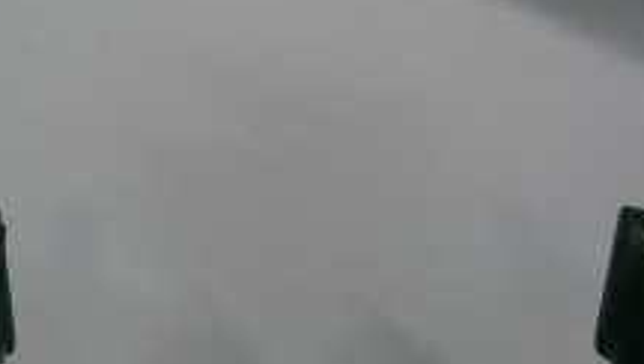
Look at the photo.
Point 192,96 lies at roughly sixteen centimetres from the camera.
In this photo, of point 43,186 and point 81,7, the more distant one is point 81,7.
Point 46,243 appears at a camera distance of fourteen centimetres.
